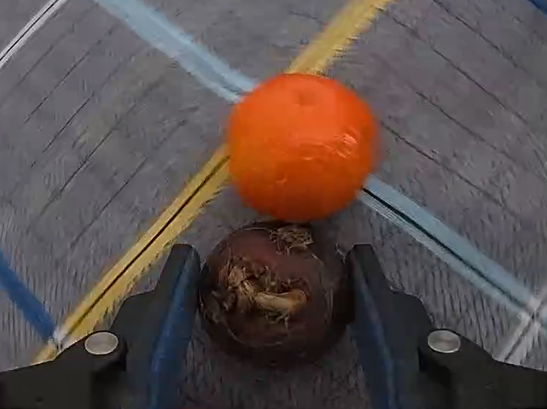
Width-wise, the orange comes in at 39 mm.
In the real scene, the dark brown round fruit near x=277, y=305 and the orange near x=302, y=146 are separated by 38 mm, point to point.
